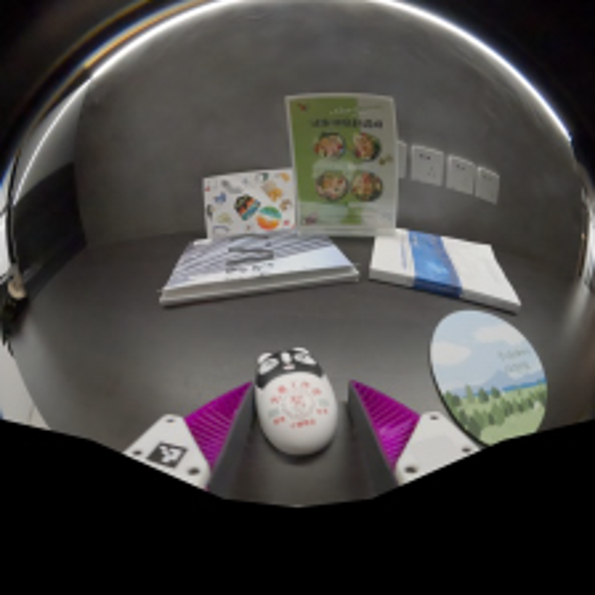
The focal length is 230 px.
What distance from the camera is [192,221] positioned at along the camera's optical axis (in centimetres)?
57.7

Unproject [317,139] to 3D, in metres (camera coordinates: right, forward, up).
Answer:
(0.038, 0.376, 0.306)

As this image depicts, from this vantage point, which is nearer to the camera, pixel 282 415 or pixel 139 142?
pixel 282 415

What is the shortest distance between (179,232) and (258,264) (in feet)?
1.26

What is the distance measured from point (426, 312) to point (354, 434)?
20.3 cm

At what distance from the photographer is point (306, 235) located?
0.49m

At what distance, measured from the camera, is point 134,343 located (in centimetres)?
24.5

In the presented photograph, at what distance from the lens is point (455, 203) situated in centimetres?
45.9

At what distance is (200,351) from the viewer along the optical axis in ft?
0.79

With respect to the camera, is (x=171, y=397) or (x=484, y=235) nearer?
(x=171, y=397)

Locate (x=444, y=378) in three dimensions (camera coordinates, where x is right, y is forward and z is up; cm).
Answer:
(15.1, 19.3, -8.4)

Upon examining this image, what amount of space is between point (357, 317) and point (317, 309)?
2.07 inches

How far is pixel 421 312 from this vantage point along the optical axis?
28.7 centimetres

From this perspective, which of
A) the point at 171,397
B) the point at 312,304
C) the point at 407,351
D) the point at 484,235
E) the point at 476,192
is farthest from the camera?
the point at 484,235

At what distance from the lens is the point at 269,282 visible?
33.6 centimetres

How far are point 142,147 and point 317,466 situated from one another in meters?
0.79

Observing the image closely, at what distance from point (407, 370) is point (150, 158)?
0.76 meters

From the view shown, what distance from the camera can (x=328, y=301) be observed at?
31.5 centimetres

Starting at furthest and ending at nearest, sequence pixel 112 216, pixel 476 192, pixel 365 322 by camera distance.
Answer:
1. pixel 112 216
2. pixel 476 192
3. pixel 365 322

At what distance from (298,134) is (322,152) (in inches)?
2.42

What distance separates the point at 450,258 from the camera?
0.37m

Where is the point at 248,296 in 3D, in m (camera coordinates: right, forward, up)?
(-0.071, 0.330, 0.001)

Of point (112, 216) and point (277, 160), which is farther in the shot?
point (112, 216)
